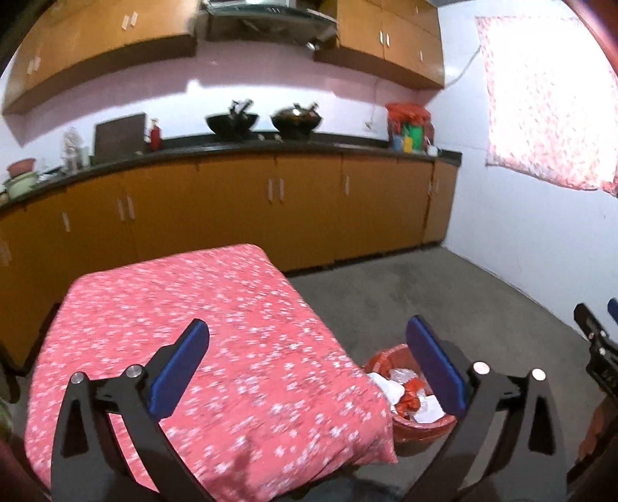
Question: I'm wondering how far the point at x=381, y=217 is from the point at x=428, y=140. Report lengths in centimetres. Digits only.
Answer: 93.9

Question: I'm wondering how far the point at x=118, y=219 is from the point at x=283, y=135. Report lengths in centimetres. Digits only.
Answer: 104.8

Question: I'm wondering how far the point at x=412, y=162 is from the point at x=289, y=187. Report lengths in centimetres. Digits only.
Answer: 87.9

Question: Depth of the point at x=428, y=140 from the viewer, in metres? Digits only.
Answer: 1.706

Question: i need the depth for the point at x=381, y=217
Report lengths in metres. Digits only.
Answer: 1.512

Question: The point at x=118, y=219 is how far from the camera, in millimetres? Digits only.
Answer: 870

